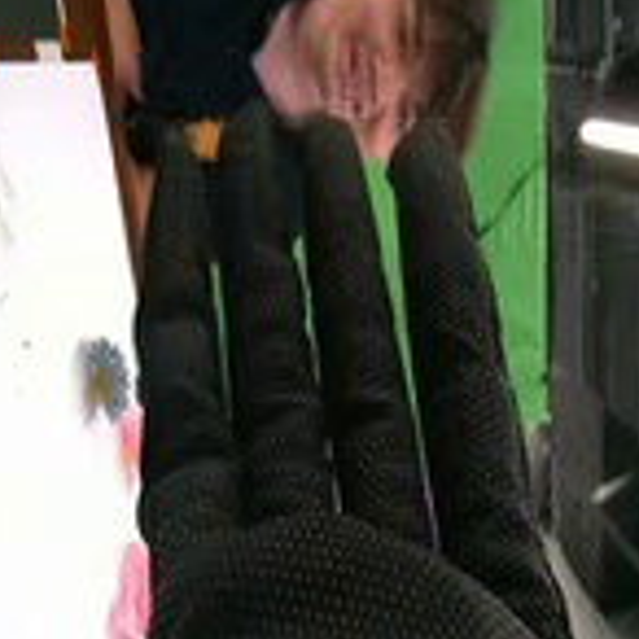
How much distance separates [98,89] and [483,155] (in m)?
1.277

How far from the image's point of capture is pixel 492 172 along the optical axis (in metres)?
1.498

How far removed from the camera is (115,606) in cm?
33.6

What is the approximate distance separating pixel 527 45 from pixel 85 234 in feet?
4.650

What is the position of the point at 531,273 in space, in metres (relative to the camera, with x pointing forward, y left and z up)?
(1.551, -0.672, 0.082)

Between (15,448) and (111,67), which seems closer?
(15,448)

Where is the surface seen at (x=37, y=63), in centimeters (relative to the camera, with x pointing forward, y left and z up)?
(31.4, 17.8, 9.1)

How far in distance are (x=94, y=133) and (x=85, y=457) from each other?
0.526ft

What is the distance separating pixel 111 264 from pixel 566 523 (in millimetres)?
3389

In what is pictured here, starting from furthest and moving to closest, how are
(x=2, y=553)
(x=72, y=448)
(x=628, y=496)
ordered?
(x=628, y=496) → (x=72, y=448) → (x=2, y=553)

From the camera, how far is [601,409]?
2742mm

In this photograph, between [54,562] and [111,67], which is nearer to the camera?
[54,562]

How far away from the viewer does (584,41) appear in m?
2.569

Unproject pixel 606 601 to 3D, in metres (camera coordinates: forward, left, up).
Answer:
(2.922, -1.730, -0.959)

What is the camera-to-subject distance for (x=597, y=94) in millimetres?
2529

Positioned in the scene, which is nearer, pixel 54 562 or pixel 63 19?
pixel 54 562

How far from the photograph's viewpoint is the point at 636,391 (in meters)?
2.485

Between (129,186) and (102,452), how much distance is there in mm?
188

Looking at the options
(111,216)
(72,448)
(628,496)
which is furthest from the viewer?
(628,496)

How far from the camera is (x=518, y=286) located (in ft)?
5.089

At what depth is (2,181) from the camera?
25.9 cm

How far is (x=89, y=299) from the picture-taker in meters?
0.353

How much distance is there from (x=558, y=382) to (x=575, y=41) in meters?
1.156
